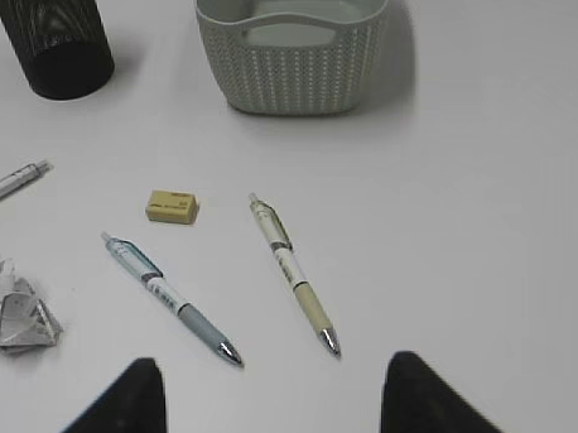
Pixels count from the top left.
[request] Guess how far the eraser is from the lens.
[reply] 445 mm
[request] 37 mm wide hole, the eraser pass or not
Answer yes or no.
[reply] yes
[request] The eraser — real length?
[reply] 37 mm
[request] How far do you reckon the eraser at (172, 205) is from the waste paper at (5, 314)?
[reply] 135 mm
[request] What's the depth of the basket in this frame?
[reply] 450 mm
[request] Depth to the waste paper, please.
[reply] 373 mm
